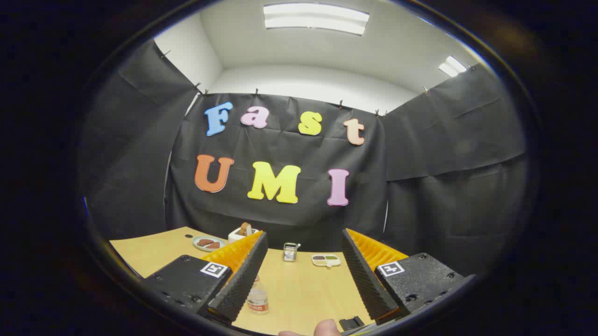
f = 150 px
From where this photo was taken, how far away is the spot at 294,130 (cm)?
Its depth is about 120.8 cm.
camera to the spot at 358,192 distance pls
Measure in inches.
Approximately 42.8 in.
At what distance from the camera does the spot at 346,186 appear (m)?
1.088 m, roughly.
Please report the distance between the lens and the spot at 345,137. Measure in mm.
Maybe 1204 mm.
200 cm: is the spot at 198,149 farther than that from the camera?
No.
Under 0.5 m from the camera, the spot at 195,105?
No.
